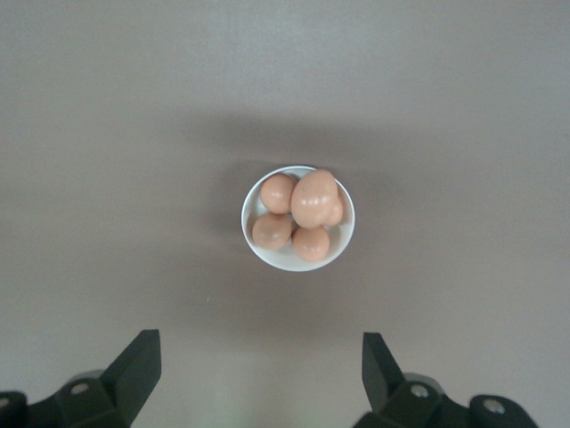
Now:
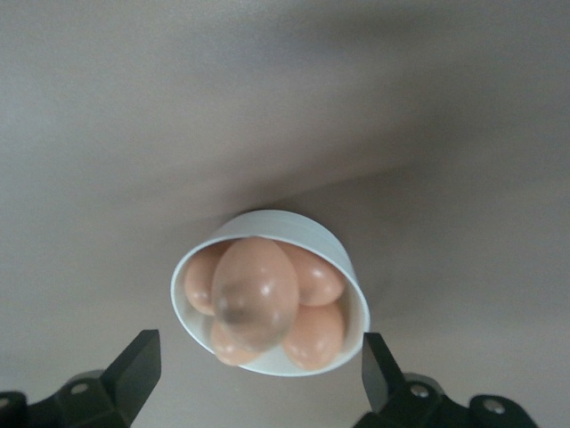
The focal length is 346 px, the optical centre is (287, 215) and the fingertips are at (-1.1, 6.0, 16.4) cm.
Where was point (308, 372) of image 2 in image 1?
[303, 266]
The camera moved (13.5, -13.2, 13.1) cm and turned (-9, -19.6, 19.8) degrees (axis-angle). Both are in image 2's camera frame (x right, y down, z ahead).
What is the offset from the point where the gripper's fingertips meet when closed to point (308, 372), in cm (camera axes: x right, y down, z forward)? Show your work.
In image 1: (303, 266)
Lens distortion: small
Without the rotation = (303, 266) rotated by (9, 19.6, -19.8) degrees = (434, 183)
Shift in y = 183 − 372 = -189 px
Pixels from centre = 183 − 215 = -32 px
Depth = (focal length × move down − pixels from centre × move ahead) ÷ shift = (346 × (-13.2) − (-32) × 13.1) ÷ (-189) = (-4567.2 − (-419.2)) ÷ (-189) = -4148 ÷ (-189) = 21.9 cm
Right of the camera = (x − centre x) × depth ÷ focal length = (308 − 287) × 21.9 ÷ 346 = 1.3 cm
Down from the camera = (y − centre y) × depth ÷ focal length = (372 − 215) × 21.9 ÷ 346 = 9.9 cm
Offset = (right, down, depth) − fingertips = (1.3, 9.9, 21.9) − (-1.1, 6.0, 16.4) = (2.4, 3.9, 5.5) cm
Would closing now pinch that exact spot? no
